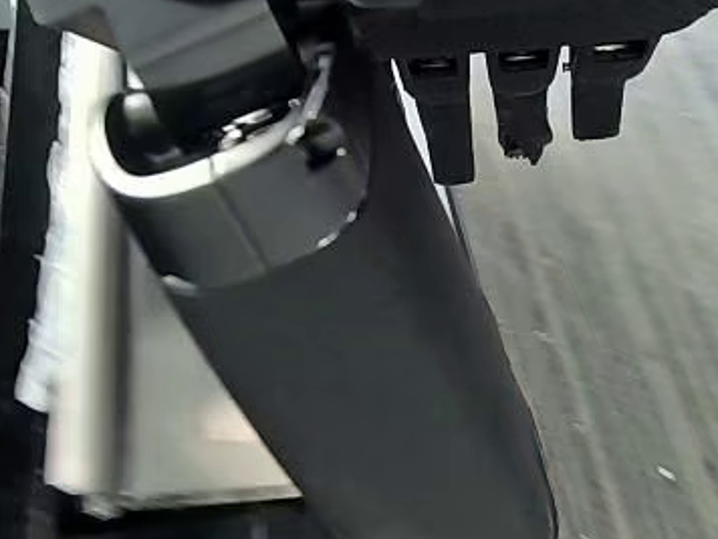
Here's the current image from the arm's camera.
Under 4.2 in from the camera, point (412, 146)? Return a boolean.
True
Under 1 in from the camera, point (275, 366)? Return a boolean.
False
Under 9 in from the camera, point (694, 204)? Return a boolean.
False
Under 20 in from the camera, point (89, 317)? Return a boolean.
True
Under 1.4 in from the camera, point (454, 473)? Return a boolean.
False
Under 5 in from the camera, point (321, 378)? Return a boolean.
True
